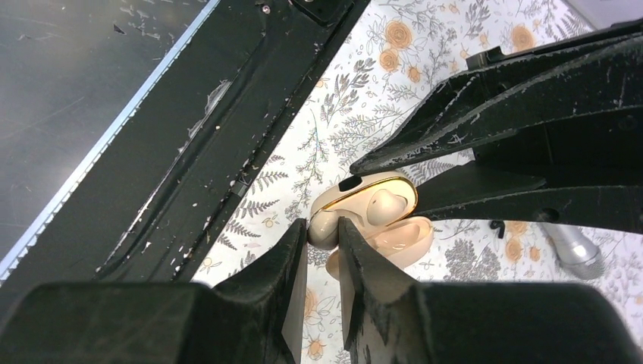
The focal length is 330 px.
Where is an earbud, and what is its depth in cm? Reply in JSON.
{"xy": [387, 204], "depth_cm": 14.8}
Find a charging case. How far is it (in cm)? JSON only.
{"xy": [400, 239], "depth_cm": 15.0}
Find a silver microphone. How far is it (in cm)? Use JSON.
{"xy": [579, 254], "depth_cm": 43.6}
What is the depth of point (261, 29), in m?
0.371
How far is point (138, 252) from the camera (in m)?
0.312
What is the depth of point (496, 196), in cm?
14.6
